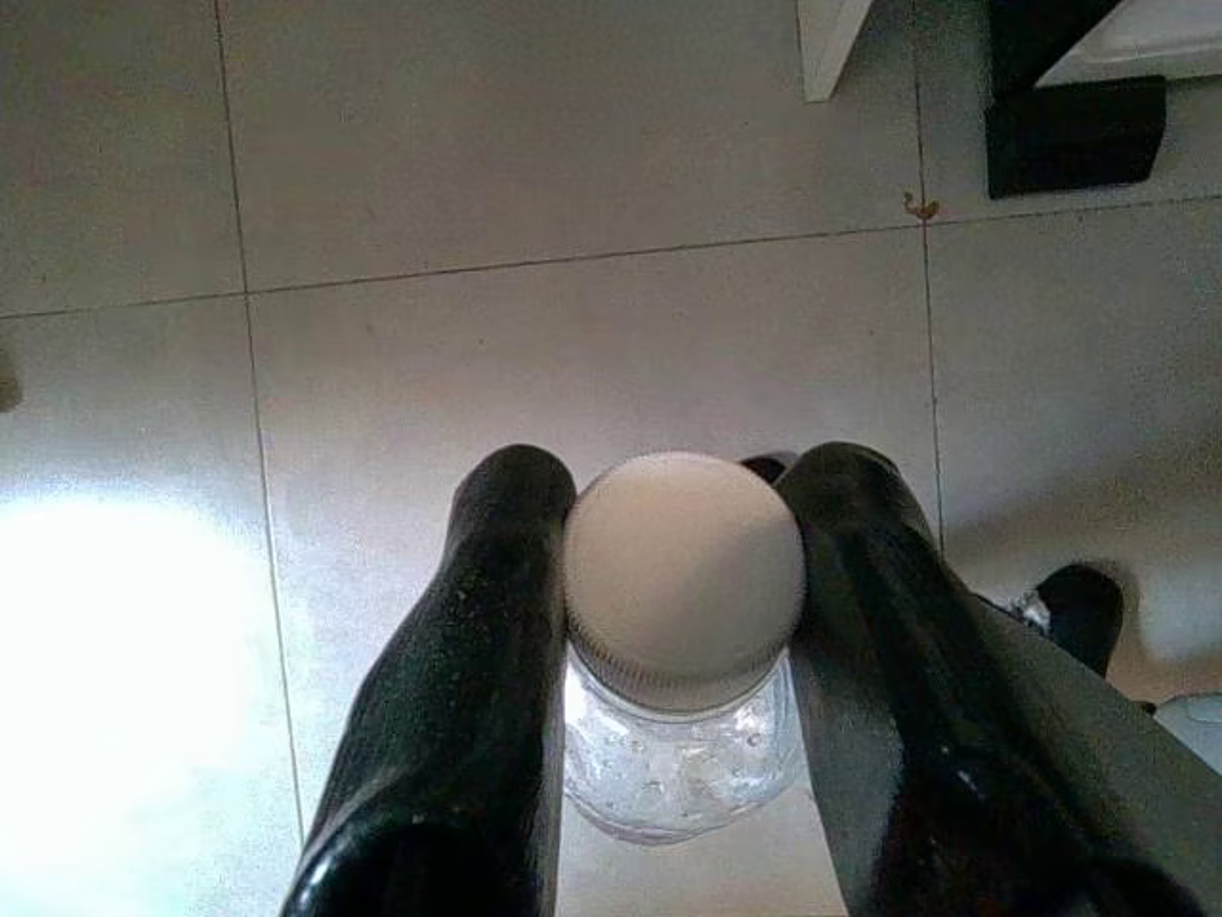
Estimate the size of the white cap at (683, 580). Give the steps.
Actual span: about 3.1 cm
Endpoints: (683, 453), (683, 711)
Span in the image = 711 - 453 = 258 px
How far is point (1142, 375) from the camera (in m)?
0.613
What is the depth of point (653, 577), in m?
0.082
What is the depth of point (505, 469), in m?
0.102
